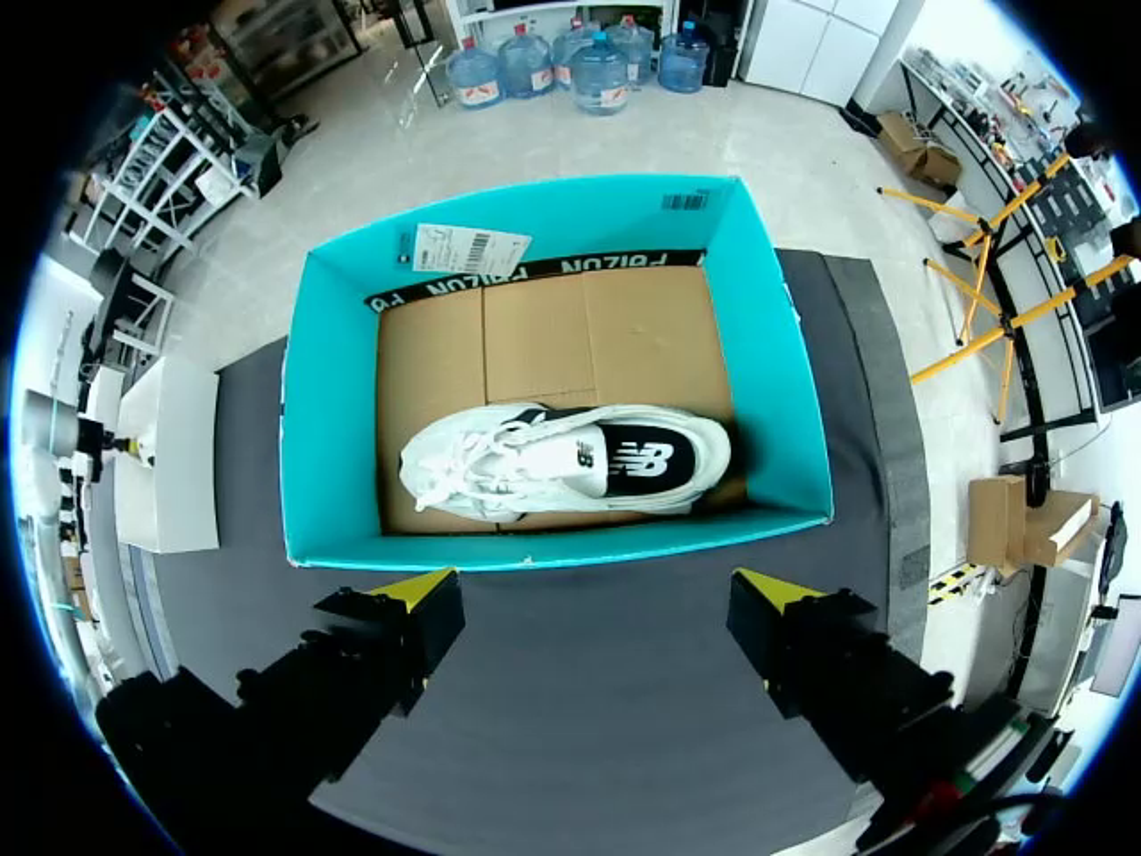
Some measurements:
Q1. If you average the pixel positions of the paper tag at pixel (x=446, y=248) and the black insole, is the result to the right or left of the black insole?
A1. left

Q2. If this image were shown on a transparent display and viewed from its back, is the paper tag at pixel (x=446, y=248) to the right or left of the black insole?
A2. right

